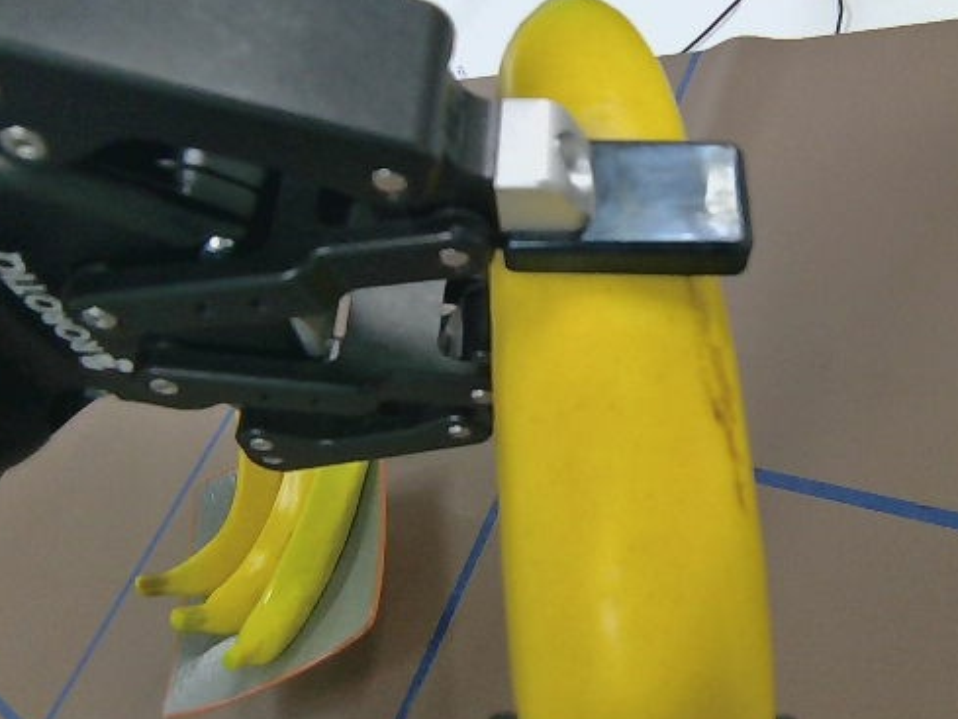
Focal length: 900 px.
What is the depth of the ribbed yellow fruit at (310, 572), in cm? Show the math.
Actual size ≈ 4.1 cm
Edges: (281, 557), (328, 581)
Size in the image = √((328 − 281)² + (581 − 557)²) = 53 px
Distance from the camera = focal length × actual size ÷ size in the image = 900 × 4.1 ÷ 53 = 69.6 cm
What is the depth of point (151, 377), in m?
0.176
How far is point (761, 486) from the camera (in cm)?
58.7
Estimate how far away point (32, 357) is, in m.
0.173
